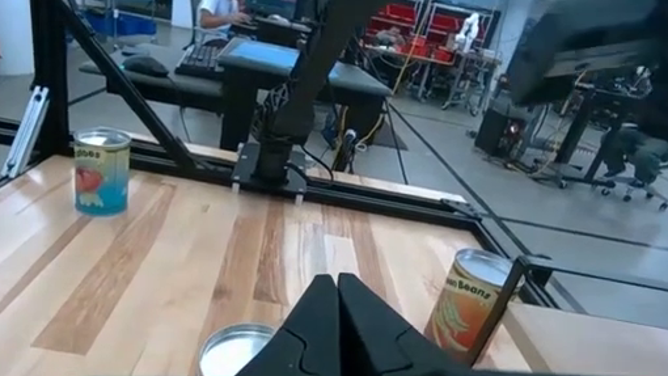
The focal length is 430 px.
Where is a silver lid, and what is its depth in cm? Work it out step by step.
Location: (102, 136)
Edges: (75, 132), (128, 141)
Size in the image = √((128 − 75)² + (141 − 132)²) = 54 px
Actual size ≈ 6.7 cm
Distance = focal length × actual size / size in the image = 430 × 6.7 / 54 = 53.4 cm
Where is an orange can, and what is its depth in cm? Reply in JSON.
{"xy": [481, 267], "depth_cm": 42.1}
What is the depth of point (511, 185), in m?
3.950
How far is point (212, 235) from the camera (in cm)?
57.8
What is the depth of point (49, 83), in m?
0.668
